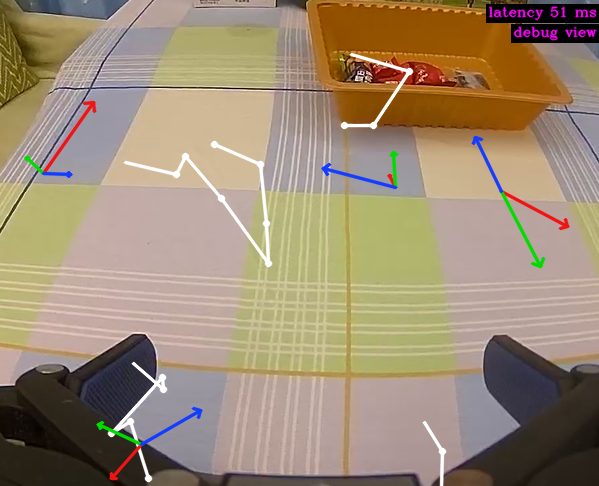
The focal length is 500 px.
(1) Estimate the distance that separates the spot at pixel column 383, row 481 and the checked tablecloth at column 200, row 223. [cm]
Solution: 35.9
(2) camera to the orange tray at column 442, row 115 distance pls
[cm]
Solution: 49.4
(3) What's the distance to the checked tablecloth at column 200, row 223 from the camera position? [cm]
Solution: 40.6
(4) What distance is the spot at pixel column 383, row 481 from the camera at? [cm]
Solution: 6.2
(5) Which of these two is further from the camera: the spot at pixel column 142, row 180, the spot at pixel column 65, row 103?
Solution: spot at pixel column 65, row 103
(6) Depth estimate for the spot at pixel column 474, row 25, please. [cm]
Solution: 59.1
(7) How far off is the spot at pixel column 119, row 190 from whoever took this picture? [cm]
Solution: 42.9
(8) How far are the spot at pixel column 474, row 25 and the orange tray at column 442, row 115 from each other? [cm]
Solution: 20.1
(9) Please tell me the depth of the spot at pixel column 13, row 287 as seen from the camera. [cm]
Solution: 34.7
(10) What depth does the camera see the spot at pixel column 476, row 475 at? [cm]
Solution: 6.2
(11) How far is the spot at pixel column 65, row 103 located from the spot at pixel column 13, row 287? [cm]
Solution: 27.1
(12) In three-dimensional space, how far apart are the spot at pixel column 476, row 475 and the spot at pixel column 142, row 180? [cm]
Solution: 42.3
